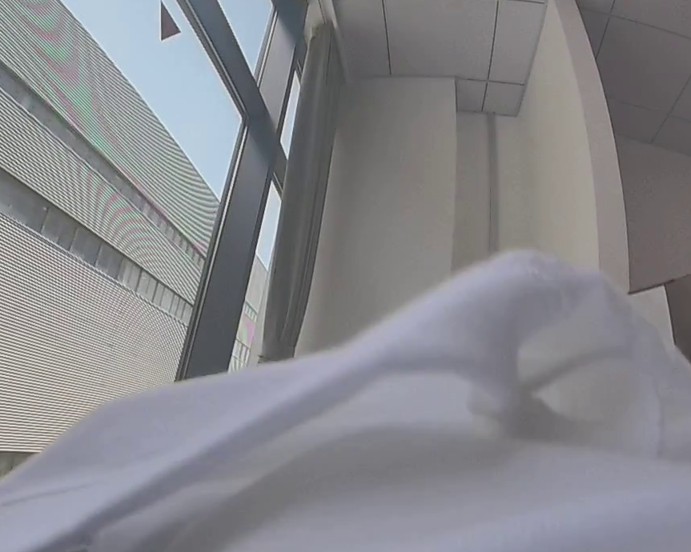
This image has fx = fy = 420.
So how far away from us is the spot at (531,226) in this picture?
Answer: 242 cm.
If I drew a straight line from the spot at (415,266) to the spot at (365,162), how long would it be?
Answer: 68 cm.
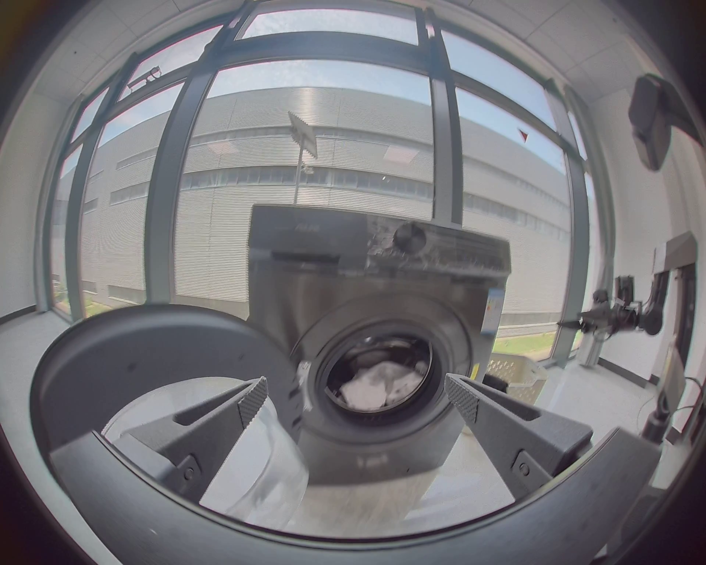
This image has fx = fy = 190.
So how far away from us is the spot at (403,363) in this picture?
Answer: 75 cm.
If I drew a straight line from the spot at (403,363) to the spot at (457,272), how long would it be?
Answer: 53 cm.
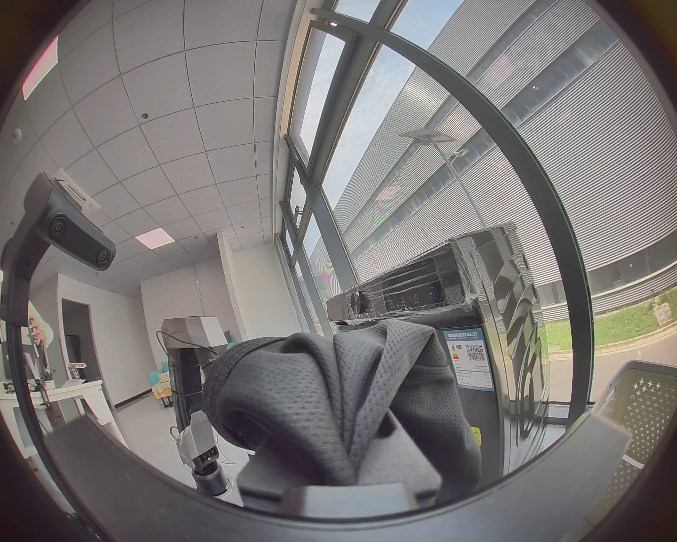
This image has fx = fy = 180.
So how far away from us is the spot at (182,166) in this picture?
Answer: 173 cm.
If I drew a straight line from the spot at (268,217) to the spot at (182,166), how long would it be?
Answer: 221 cm.
